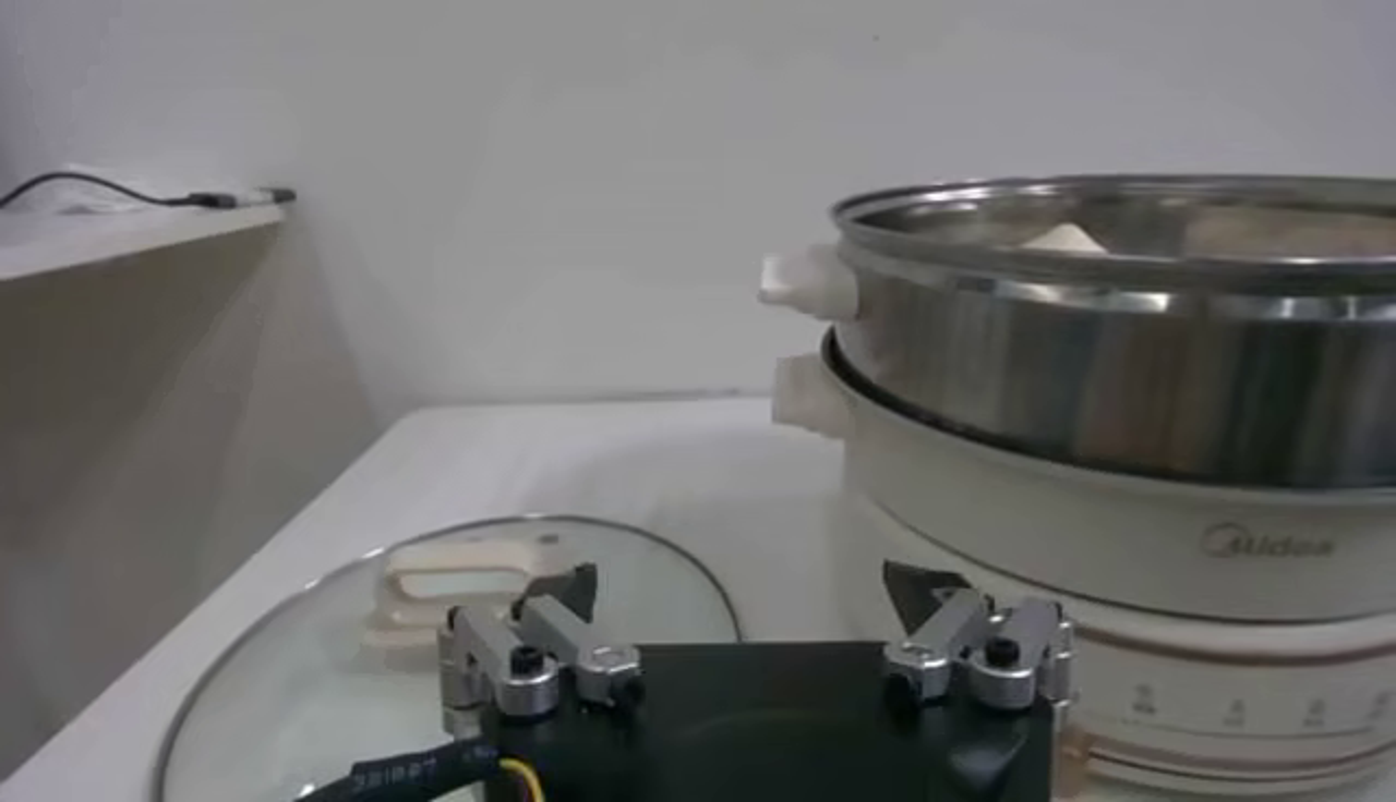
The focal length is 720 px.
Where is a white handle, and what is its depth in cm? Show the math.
Pixel: (808, 280)
Opposite edges: (762, 282), (856, 282)
Apparent span = 856 - 762 = 94 px
Physical span ~ 4.4 cm
Depth = focal length * physical span / apparent span = 720 * 4.4 / 94 = 33.7 cm
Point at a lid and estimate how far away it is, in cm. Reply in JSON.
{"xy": [313, 700], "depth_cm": 36.8}
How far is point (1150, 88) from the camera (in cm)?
61.2
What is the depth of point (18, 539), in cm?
86.3
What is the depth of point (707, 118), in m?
0.65
